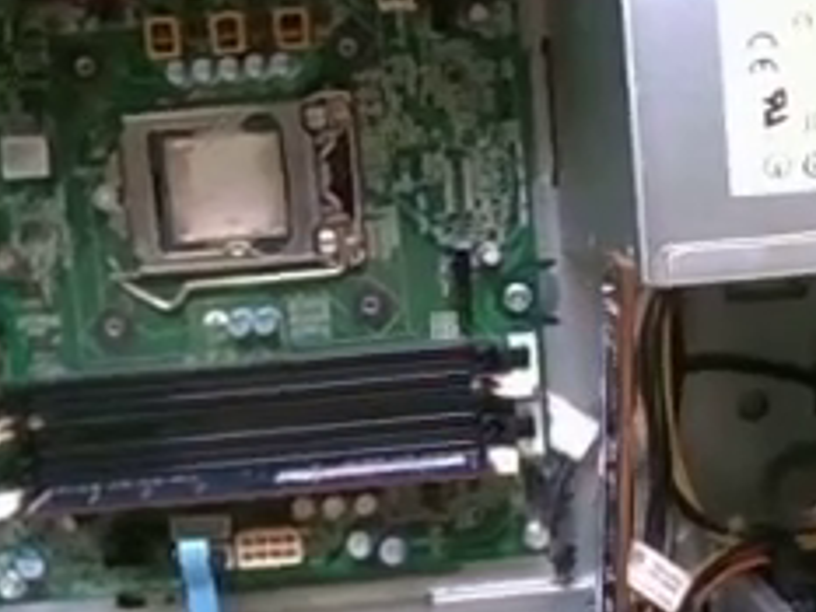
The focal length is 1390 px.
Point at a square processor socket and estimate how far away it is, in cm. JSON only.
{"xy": [236, 190], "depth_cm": 39.6}
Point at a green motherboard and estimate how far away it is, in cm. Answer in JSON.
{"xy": [243, 5], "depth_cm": 39.5}
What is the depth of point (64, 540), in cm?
41.1
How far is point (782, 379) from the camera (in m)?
0.429
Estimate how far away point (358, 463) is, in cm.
39.7
